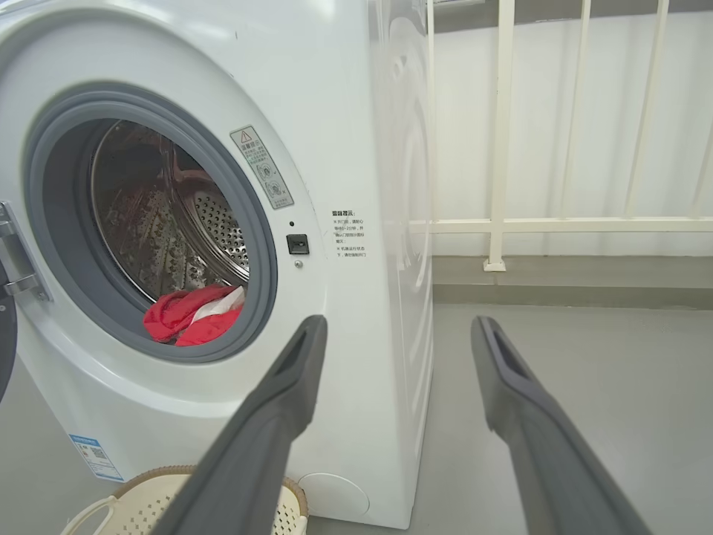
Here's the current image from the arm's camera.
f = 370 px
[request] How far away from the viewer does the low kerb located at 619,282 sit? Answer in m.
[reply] Around 1.064 meters
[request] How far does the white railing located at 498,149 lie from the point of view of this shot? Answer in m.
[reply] Around 1.122 meters
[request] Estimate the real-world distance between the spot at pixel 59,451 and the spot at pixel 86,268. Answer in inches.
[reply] Around 21.4 inches
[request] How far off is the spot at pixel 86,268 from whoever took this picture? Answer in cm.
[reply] Around 52.9 centimeters
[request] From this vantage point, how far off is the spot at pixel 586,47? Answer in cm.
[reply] Around 102.7 centimeters
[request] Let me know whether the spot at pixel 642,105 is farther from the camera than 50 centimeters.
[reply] Yes
